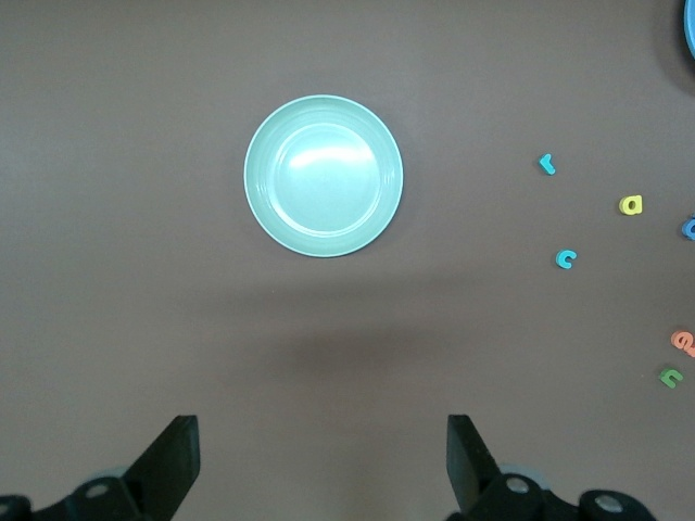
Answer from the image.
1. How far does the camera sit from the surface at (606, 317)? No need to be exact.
0.57 metres
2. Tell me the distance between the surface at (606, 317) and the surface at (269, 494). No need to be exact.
0.54 metres
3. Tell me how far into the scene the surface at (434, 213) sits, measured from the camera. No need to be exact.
0.55 metres
